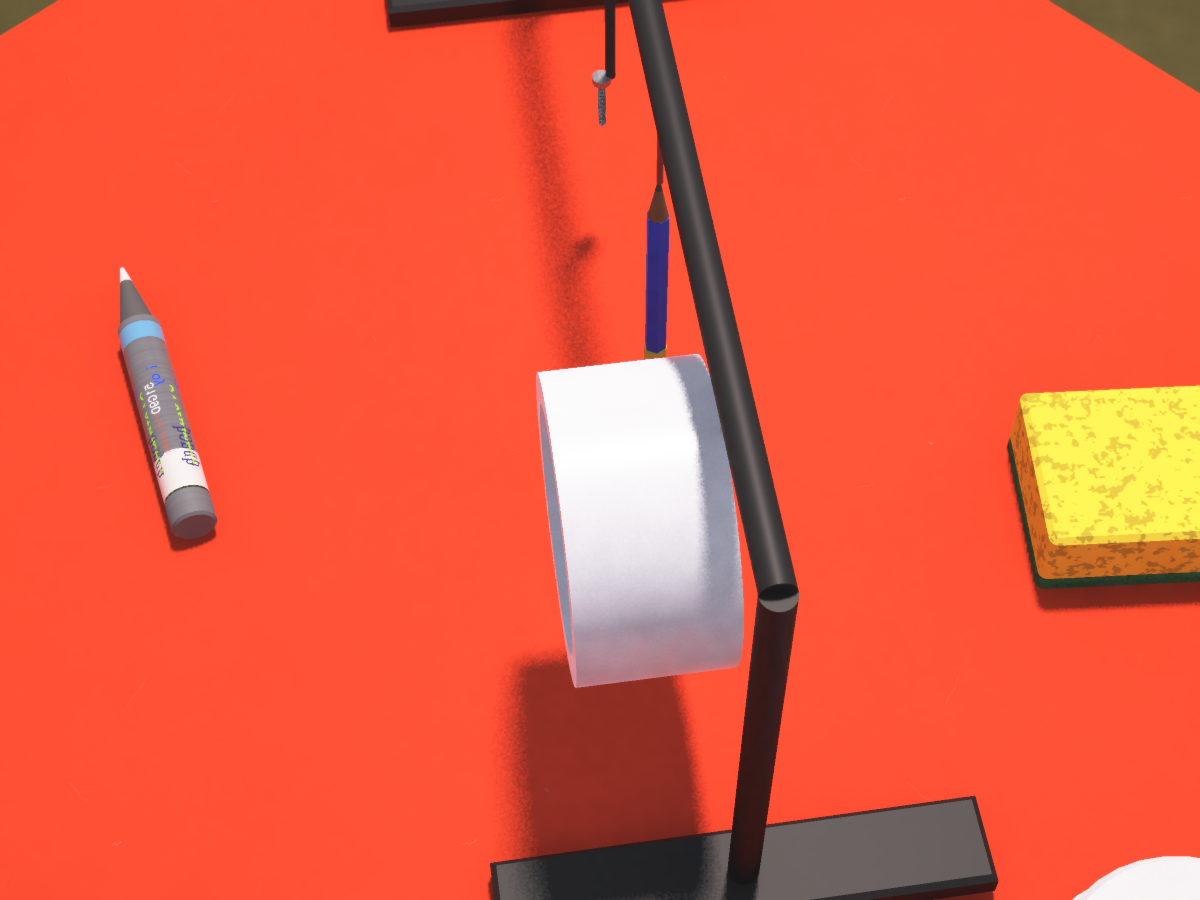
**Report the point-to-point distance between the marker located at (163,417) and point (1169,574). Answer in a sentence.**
The segment joining the marker located at (163,417) and point (1169,574) has a length of 368 millimetres.

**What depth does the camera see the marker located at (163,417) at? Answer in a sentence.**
The range from the camera to the marker located at (163,417) is 730 millimetres.

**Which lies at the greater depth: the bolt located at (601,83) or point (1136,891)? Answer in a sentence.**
Seen from the camera, of the bolt located at (601,83) and point (1136,891) the further one is the bolt located at (601,83).

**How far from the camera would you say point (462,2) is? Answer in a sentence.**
As far as I can tell, point (462,2) is 861 millimetres from the camera.

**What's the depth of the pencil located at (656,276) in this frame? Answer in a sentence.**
Seen from the camera, the pencil located at (656,276) lies at a depth of 661 millimetres.

